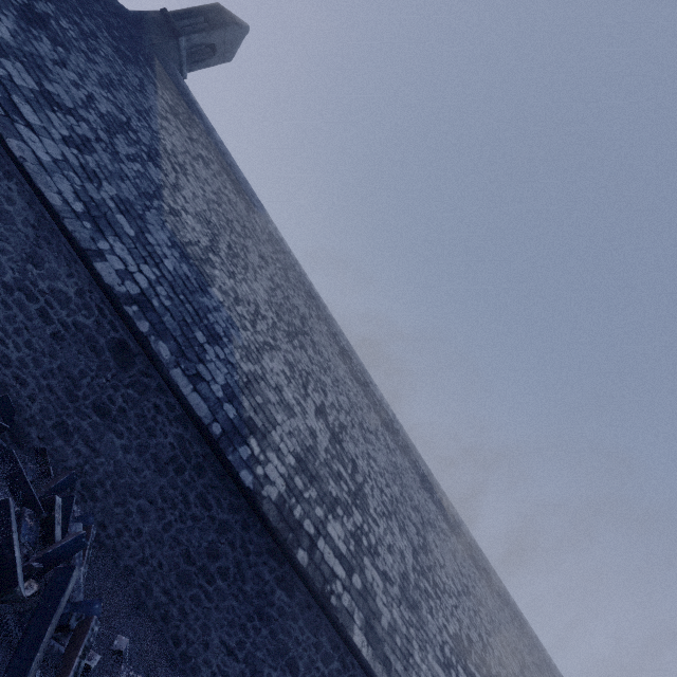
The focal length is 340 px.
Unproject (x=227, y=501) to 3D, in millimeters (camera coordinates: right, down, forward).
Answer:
(-2202, 3255, 6742)

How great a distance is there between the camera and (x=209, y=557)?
6.50m

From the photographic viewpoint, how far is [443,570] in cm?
1213

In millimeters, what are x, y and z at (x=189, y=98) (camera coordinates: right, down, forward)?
(-6071, -9788, 13828)

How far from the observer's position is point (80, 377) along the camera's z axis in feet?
20.4

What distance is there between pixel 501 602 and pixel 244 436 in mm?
15711

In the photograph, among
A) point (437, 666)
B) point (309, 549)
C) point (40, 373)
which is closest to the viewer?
point (40, 373)

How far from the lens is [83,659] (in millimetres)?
3902

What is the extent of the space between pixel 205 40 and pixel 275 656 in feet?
68.1

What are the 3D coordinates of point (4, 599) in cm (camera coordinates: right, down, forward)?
(-360, 281, 365)

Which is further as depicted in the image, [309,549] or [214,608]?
[309,549]

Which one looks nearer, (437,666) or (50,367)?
(50,367)

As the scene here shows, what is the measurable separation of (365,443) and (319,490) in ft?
12.4

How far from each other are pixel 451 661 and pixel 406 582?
241cm

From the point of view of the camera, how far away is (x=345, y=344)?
14867mm

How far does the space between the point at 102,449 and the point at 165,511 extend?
1.64m

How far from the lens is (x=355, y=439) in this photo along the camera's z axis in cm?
1151

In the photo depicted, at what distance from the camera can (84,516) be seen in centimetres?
574

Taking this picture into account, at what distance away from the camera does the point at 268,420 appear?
8.19 metres

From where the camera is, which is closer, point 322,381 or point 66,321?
point 66,321

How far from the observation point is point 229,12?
14727 millimetres

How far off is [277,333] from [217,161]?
7.75 metres

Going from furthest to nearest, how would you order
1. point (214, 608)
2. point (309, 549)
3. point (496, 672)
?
point (496, 672), point (309, 549), point (214, 608)
